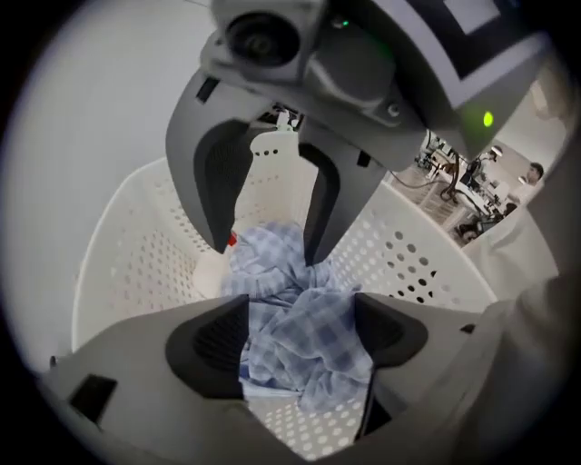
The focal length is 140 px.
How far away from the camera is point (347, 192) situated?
9.0 cm

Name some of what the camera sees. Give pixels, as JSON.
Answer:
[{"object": "crumpled blue checked cloth", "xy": [300, 353]}]

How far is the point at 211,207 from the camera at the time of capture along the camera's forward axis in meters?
0.096

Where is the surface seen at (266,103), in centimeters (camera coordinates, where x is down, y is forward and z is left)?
(-6.7, 5.6, 1.7)

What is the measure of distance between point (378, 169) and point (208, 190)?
0.121 m

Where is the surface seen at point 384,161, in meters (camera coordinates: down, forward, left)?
(-0.042, 0.072, -0.053)

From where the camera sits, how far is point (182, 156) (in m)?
0.071

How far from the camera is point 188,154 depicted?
0.233 ft

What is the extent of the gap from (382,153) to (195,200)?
0.134 metres

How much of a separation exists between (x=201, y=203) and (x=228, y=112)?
0.068m

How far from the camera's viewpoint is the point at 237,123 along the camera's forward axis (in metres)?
0.064

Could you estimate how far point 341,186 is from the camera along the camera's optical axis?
8.8cm

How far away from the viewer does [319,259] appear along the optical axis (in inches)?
4.66

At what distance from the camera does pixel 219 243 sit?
113 mm
